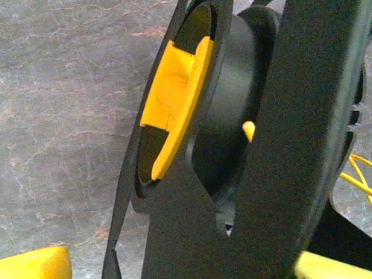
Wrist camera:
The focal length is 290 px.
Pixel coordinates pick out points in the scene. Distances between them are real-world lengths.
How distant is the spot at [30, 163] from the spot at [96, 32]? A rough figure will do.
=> 6 inches
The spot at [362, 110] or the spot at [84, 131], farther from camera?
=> the spot at [362, 110]
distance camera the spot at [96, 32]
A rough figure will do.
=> 11 inches
